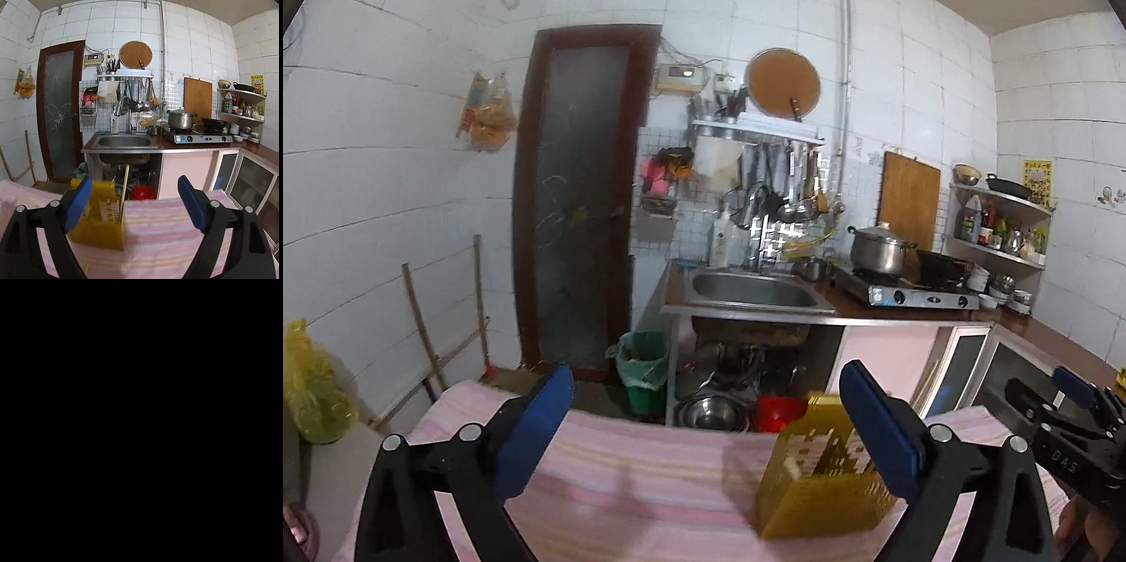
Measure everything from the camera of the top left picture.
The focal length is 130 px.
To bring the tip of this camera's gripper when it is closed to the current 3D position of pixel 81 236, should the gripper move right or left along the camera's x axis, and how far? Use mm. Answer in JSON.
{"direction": "left", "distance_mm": 128}

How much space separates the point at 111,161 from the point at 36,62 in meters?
1.63

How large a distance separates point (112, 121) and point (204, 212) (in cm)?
139.2

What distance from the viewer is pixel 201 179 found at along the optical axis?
1230mm

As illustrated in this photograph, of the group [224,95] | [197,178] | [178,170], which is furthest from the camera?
[224,95]

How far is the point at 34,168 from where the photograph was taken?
146.2 cm

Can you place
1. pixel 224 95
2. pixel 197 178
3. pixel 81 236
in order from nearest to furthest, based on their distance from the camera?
pixel 81 236
pixel 197 178
pixel 224 95

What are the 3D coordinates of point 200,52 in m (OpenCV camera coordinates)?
(0.822, -1.167, 1.355)

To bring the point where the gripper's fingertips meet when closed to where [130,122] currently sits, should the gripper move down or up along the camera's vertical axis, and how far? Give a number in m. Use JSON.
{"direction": "up", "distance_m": 0.224}

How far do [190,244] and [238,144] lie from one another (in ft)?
4.60

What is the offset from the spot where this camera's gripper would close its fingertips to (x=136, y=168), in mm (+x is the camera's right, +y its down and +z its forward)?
(-28, 290, 1342)

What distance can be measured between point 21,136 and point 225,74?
298.4 centimetres

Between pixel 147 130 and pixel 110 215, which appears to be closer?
pixel 110 215

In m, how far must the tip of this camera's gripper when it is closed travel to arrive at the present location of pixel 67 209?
0.07

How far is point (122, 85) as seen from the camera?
4.324 feet

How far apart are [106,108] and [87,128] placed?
32.1cm

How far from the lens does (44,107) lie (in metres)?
1.32

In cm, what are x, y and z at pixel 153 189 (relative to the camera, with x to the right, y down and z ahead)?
(13.9, 49.0, 123.5)

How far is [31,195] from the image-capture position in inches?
14.04

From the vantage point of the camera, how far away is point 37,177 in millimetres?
1522

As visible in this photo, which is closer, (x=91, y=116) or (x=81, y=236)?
(x=81, y=236)

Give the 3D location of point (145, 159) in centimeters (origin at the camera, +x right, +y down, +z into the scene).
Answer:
(4.8, 16.9, 110.1)

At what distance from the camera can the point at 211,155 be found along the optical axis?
45.76 inches

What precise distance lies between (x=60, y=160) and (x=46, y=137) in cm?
37.0

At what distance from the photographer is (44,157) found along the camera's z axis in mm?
1481

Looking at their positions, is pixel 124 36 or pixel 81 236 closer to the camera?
pixel 81 236

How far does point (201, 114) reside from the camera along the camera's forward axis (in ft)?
5.07
